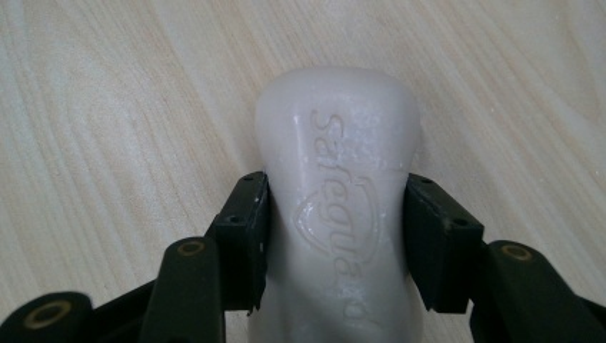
* **the white soap bar at (336, 177) depth estimate:** 7.5 cm
* **viewer distance to the spot at pixel (363, 295):** 7.1 cm
* **measured distance the spot at pixel (63, 275) to the white soap bar at (336, 177):** 10.3 cm
* **measured depth of the spot at pixel (566, 183):** 12.0 cm
